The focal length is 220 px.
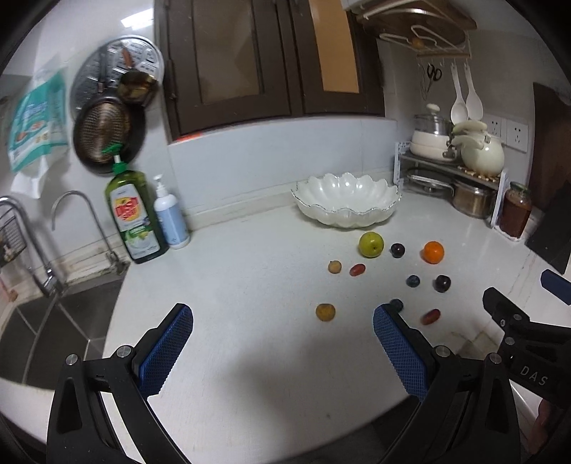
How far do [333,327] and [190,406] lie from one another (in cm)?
21.6

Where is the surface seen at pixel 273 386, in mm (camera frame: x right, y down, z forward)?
(-11, 167, 215)

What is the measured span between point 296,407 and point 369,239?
0.30 metres

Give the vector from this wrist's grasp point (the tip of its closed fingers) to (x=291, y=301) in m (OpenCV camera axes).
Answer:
(0.014, 0.056, 0.201)

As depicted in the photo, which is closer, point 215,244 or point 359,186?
point 215,244

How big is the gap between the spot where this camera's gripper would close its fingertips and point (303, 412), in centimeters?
15.8

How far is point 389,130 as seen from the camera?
0.66m

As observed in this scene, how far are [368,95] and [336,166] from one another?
0.33m

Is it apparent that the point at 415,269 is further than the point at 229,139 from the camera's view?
No

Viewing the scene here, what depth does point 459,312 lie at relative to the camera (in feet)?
0.81

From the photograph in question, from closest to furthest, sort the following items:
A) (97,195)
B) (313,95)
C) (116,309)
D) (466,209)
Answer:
(116,309) < (97,195) < (466,209) < (313,95)

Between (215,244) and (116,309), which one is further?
(215,244)

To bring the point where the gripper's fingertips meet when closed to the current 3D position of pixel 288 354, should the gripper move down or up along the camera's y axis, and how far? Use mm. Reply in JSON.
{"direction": "down", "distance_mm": 107}

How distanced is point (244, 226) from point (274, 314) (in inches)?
12.07

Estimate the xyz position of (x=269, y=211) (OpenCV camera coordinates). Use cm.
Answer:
(-3.9, -9.1, 63.6)

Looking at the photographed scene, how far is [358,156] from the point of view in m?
0.68

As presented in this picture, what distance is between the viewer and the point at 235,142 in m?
0.53

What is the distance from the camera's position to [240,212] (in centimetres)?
61.6

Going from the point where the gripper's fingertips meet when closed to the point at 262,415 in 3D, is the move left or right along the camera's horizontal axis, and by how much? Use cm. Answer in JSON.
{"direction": "left", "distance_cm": 2.3}

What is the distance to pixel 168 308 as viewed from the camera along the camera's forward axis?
0.34 m

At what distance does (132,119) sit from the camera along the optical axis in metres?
0.37

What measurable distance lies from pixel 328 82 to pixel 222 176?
1.576ft

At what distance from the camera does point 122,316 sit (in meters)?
0.32

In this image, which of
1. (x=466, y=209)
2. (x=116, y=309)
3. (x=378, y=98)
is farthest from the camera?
(x=378, y=98)

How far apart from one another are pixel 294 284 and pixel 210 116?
0.51 meters

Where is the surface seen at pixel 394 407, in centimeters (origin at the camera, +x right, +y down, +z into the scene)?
(12.2, 18.0, 16.6)

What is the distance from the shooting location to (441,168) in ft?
1.67
